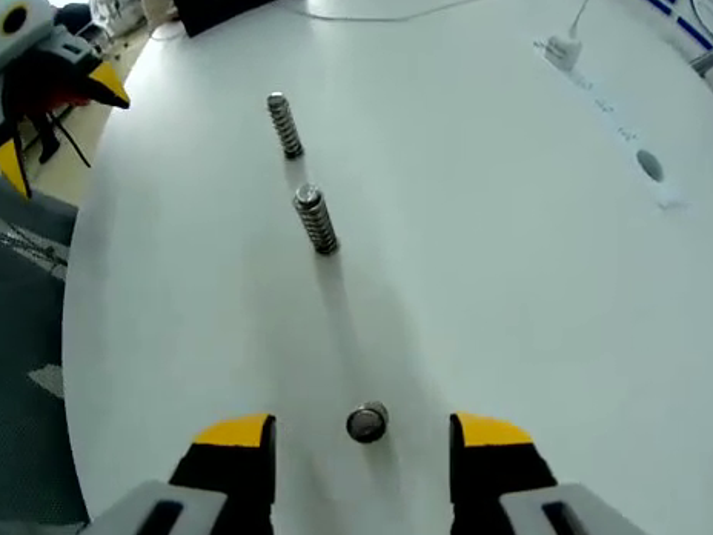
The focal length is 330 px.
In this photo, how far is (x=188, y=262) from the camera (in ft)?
0.712

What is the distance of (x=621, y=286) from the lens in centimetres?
17.7

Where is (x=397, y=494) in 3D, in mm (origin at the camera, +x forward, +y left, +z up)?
(147, -22, -126)

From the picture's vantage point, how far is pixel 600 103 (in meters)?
0.252

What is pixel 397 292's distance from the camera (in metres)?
0.194

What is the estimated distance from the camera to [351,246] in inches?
8.21

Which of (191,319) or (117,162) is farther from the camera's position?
(117,162)

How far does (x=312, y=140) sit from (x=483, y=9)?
1.232 ft

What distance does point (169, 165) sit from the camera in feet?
0.858

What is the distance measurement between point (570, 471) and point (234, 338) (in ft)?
0.754

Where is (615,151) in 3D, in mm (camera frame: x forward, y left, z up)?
(224, -250, 113)

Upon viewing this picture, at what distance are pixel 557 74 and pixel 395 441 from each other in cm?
39.9

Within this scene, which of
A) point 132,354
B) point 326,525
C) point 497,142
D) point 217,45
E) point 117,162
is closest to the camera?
point 326,525

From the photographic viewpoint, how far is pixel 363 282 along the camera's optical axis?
199 mm

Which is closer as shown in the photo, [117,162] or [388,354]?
[388,354]

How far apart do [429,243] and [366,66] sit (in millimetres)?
212

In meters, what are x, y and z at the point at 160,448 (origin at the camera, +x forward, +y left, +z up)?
(0.165, 0.134, -0.122)

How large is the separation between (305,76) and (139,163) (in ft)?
0.647

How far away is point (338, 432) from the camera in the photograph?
0.541 ft

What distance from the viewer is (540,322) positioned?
17.7 cm

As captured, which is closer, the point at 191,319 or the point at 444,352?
the point at 444,352

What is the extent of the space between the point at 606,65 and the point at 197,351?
22.80 inches

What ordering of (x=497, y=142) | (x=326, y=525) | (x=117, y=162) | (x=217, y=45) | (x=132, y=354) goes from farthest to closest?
1. (x=217, y=45)
2. (x=117, y=162)
3. (x=497, y=142)
4. (x=132, y=354)
5. (x=326, y=525)
